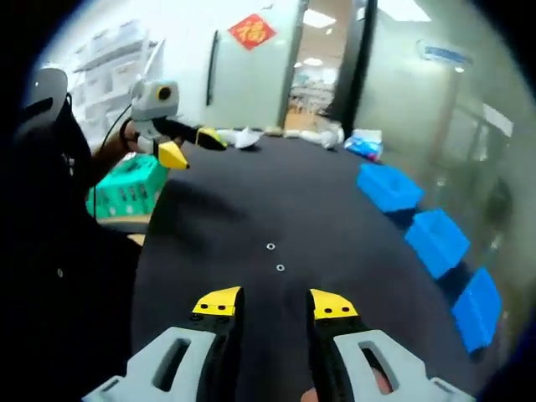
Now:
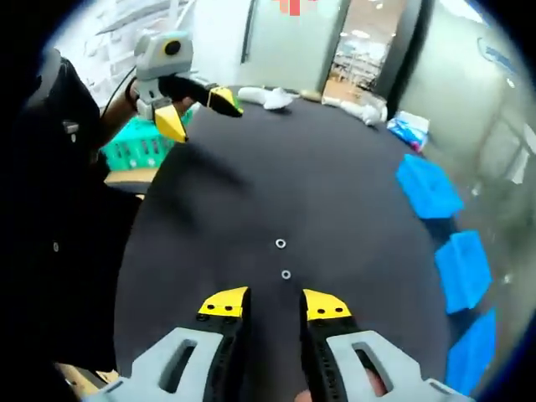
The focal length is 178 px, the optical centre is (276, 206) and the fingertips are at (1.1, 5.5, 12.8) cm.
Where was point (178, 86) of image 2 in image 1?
[170, 127]
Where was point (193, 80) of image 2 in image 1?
[180, 123]
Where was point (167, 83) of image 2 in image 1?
[160, 124]
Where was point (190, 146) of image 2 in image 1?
[181, 181]
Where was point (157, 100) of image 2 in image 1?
[158, 137]
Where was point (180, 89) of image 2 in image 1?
[171, 129]
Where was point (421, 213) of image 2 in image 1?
[384, 208]
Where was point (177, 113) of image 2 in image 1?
[177, 146]
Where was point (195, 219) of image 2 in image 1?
[196, 235]
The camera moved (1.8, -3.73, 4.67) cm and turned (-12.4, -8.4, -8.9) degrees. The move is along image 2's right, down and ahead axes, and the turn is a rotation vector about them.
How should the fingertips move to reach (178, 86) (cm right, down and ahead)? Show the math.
Same point in image 1: (170, 127)
Lens distortion: too large to triangulate
Depth by eye ~ 16.5 cm
Right of the camera ~ -12.7 cm
Down from the camera ~ -15.6 cm
Offset = (right, down, depth) - fingertips = (-12.7, -15.6, 16.5) - (1.1, 5.5, 12.8) = (-13.8, -21.1, 3.7) cm
Between the fingers? no
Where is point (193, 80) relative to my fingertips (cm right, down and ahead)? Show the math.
Same point in image 1: (180, 123)
Lens distortion: too large to triangulate
Depth by eye ~ 16.6 cm
Right of the camera ~ -10.7 cm
Down from the camera ~ -16.1 cm
Offset = (right, down, depth) - fingertips = (-10.7, -16.1, 16.6) - (1.1, 5.5, 12.8) = (-11.8, -21.6, 3.8) cm
Between the fingers? no
